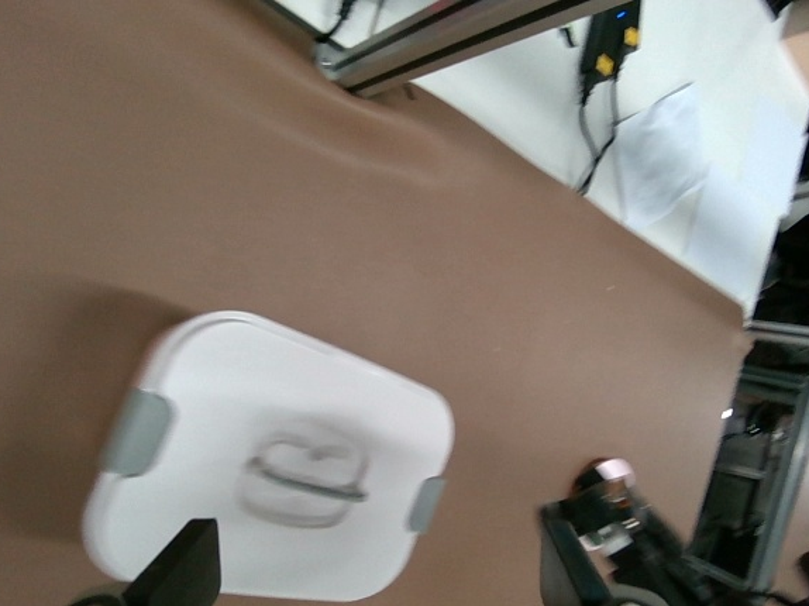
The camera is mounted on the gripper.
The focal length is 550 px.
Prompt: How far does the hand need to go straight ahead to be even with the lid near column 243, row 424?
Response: 30.0 centimetres

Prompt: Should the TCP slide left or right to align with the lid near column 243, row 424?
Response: Left

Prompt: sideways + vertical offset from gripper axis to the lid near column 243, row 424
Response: 13.7 centimetres left / 3.3 centimetres down

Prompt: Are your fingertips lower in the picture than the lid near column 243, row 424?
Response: Yes

